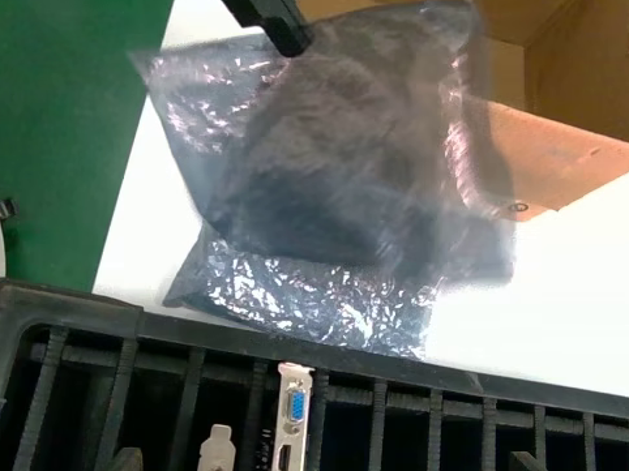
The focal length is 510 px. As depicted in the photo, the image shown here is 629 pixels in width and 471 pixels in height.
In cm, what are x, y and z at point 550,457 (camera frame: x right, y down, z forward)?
(17.1, 16.1, 37.2)

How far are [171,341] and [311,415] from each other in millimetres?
96

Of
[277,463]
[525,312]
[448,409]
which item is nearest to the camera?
[277,463]

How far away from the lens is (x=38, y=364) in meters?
0.28

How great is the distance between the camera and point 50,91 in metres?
1.16

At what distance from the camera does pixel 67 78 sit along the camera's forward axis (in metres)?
1.18

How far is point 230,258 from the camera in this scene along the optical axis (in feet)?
1.41

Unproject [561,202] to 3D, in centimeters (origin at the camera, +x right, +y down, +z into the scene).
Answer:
(23.6, -3.1, 49.6)

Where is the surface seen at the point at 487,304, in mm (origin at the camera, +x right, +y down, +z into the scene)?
(171, 69, 512)

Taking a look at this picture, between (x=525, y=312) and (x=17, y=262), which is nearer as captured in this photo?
(x=525, y=312)

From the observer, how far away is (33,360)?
0.905 ft

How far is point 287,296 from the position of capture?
17.01 inches

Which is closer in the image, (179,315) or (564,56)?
(179,315)

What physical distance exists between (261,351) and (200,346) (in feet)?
0.11

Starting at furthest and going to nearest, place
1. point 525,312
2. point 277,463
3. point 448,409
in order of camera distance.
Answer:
1. point 525,312
2. point 448,409
3. point 277,463

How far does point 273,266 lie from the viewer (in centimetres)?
43.7

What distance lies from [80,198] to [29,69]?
34.9cm

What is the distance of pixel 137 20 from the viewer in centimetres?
128.4

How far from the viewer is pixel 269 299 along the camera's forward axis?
42.7 cm

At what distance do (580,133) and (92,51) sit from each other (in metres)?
1.17

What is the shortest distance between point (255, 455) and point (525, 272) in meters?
0.36

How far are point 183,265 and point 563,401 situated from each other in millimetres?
303

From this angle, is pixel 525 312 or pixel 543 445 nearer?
pixel 543 445
